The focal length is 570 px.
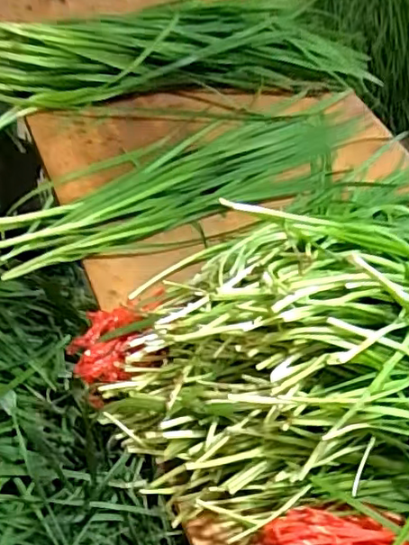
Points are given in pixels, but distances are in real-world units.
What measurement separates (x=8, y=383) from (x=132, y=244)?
248mm

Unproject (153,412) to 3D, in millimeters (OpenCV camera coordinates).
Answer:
(-41, 112, 443)

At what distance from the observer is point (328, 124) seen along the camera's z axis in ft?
2.722

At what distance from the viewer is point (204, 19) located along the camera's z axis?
2.810 feet

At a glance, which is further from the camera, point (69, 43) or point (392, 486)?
point (69, 43)

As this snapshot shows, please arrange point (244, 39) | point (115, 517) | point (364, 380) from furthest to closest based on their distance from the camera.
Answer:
point (244, 39) > point (115, 517) > point (364, 380)

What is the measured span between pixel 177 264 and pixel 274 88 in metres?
0.381

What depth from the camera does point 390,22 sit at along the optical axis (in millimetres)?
2094

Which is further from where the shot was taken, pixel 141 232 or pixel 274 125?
pixel 274 125

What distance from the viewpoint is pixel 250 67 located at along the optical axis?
853 millimetres

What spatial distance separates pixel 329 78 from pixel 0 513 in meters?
0.738

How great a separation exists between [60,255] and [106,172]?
0.471 feet

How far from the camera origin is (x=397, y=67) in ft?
6.497

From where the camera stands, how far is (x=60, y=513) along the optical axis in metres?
0.675

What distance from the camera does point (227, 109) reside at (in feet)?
2.726

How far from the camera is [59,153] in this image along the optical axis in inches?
28.35

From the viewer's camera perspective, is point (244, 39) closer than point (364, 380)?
No

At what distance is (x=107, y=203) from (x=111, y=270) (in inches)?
3.56

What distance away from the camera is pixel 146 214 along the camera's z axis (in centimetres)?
65.5

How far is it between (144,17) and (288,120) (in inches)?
9.31

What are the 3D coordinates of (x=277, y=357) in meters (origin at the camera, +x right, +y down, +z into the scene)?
(0.053, 0.062, 0.403)

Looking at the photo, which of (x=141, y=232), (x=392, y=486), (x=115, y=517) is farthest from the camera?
(x=115, y=517)

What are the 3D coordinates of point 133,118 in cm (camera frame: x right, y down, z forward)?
(-9.1, -19.2, 78.6)
